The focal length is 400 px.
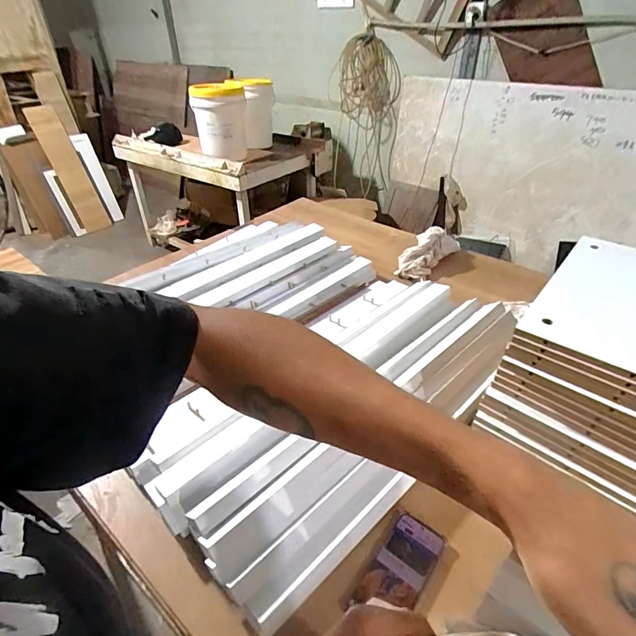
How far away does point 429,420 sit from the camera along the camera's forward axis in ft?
0.71

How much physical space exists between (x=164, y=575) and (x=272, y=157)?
97.78 inches

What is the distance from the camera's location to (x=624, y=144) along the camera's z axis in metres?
2.04

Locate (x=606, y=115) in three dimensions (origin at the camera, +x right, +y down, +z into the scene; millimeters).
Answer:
(1455, -1024, 2024)

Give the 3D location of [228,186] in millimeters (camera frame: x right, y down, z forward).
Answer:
(-519, -765, 2327)

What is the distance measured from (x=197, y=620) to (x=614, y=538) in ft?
1.83

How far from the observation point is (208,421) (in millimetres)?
735

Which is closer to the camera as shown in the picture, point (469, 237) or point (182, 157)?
point (182, 157)

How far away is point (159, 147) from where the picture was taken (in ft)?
8.08

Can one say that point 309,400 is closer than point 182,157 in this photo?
Yes

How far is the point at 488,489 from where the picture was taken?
188mm

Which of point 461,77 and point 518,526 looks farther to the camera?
point 461,77

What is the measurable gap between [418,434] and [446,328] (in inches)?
29.48

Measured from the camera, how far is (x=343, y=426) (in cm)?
23.9

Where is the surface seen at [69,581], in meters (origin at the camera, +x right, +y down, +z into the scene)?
(-0.165, 0.175, 0.266)

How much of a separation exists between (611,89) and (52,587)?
268.9cm

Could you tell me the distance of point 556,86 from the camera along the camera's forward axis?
2.20 m

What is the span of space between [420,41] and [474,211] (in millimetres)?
1071

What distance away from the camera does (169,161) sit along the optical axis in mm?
2474

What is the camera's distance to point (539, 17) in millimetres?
2097

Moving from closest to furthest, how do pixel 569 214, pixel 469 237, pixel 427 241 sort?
1. pixel 427 241
2. pixel 569 214
3. pixel 469 237

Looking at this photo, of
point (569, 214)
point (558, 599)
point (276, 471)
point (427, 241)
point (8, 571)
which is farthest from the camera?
point (569, 214)

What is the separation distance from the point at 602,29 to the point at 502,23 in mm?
485
